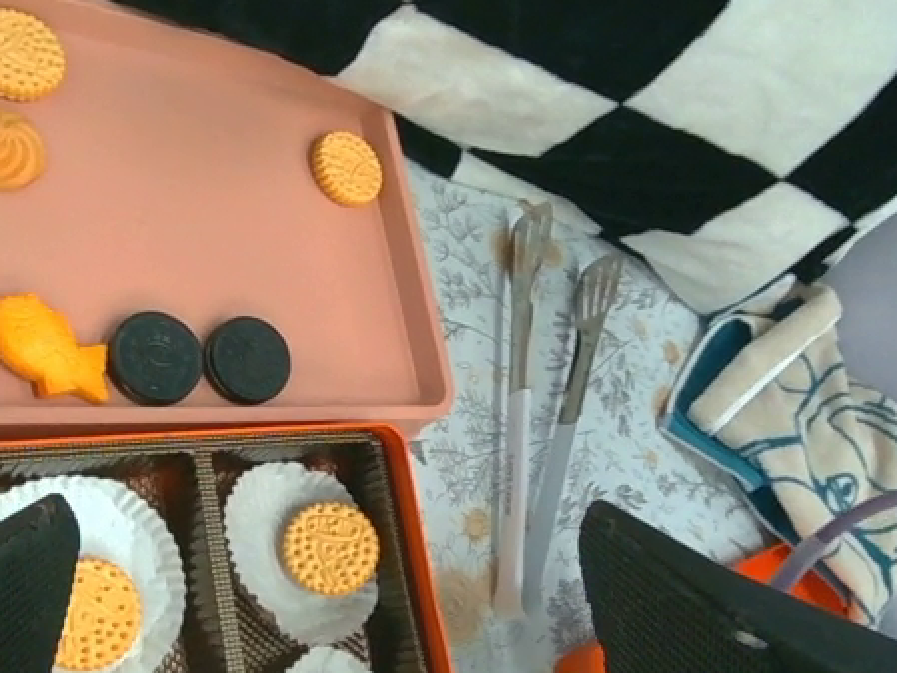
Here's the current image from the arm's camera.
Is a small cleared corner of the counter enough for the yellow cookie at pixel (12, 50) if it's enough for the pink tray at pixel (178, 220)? Yes
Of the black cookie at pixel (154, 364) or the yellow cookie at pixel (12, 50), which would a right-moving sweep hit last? The black cookie
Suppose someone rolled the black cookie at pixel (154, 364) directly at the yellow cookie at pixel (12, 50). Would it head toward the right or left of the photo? Left
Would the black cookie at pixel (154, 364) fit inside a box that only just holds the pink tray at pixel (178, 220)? Yes
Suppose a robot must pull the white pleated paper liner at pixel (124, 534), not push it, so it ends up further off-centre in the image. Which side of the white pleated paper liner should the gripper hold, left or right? Left
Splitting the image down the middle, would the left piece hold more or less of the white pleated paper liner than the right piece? More
